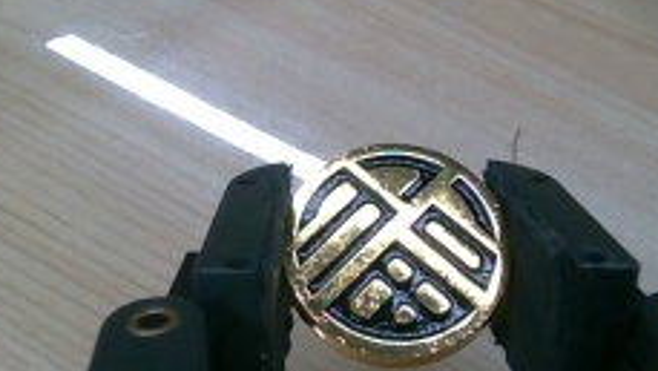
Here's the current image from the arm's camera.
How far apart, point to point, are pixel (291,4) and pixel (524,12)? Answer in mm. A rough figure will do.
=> 65
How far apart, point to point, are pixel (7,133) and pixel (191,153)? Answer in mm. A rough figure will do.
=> 49
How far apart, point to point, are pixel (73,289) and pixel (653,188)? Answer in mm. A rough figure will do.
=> 139
